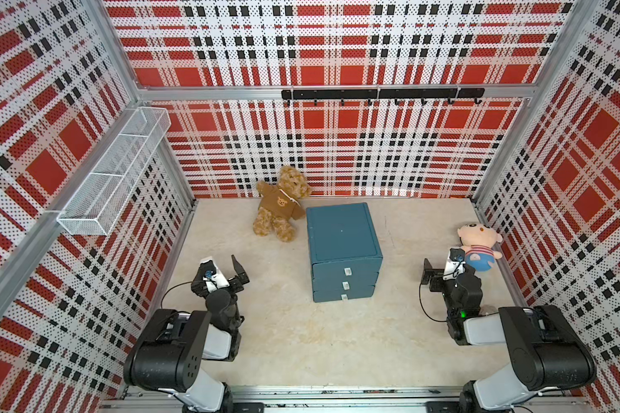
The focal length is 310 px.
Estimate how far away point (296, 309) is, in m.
0.938
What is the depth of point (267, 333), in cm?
88.7
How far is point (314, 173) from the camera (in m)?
1.215
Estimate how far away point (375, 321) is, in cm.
91.0
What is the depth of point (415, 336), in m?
0.884
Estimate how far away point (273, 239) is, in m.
1.107
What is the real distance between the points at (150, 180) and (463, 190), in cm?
117.5
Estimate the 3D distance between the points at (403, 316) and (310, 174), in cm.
63.6
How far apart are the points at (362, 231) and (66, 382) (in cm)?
77.2
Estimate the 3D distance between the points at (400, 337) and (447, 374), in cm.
14.9
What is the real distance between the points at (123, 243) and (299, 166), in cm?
63.8
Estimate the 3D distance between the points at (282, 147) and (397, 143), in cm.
41.6
